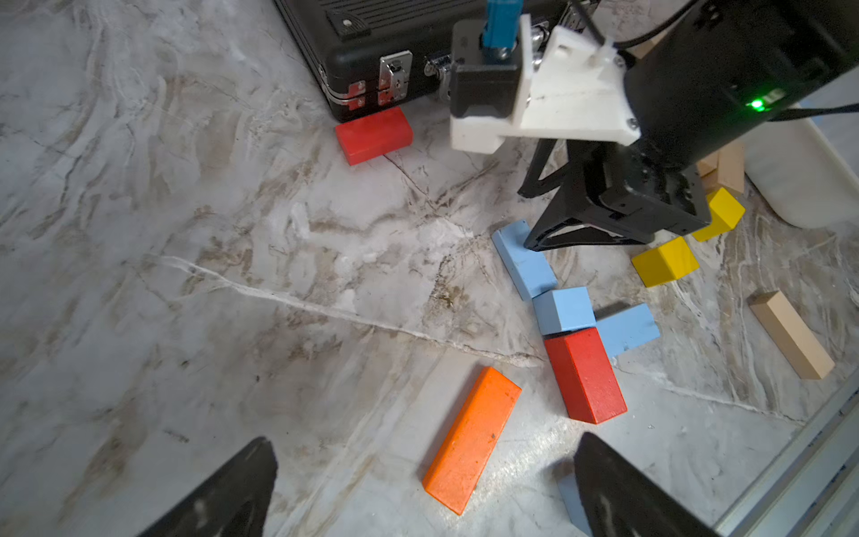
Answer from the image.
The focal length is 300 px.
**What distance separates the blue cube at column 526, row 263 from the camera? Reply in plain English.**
It's roughly 24.9 cm from the lens.

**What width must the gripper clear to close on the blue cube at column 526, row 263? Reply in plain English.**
Roughly 3.1 cm.

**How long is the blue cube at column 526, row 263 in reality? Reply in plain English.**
close to 5.9 cm

